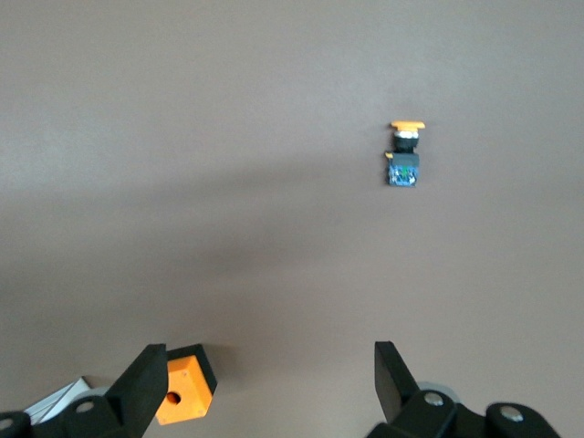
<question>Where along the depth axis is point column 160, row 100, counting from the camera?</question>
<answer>Approx. 45.4 centimeters.</answer>
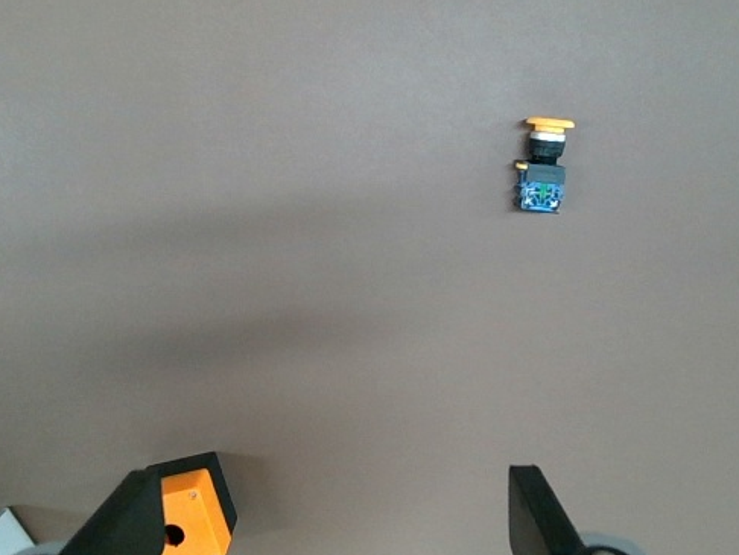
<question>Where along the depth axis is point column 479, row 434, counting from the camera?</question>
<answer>Approx. 56.7 centimeters.</answer>
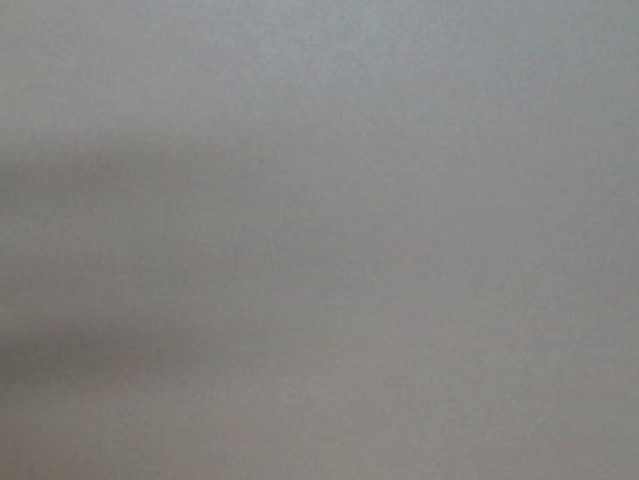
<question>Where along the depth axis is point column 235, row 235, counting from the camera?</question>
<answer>Approx. 50.5 centimeters.</answer>
